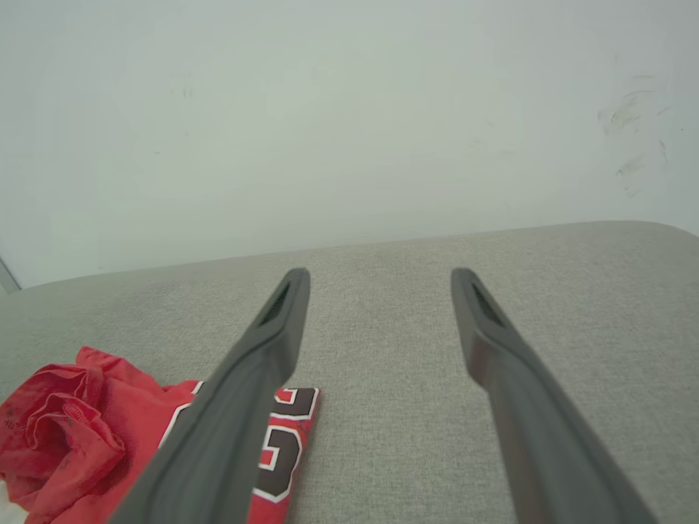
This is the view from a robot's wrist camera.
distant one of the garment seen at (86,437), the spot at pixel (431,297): the spot at pixel (431,297)
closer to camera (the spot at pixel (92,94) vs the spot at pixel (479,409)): the spot at pixel (479,409)
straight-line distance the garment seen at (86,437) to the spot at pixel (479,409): 24.5 cm
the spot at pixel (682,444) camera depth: 18.8 cm
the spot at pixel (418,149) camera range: 61.9 cm
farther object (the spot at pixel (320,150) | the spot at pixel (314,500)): the spot at pixel (320,150)
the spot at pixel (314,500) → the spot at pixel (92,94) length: 80.3 cm
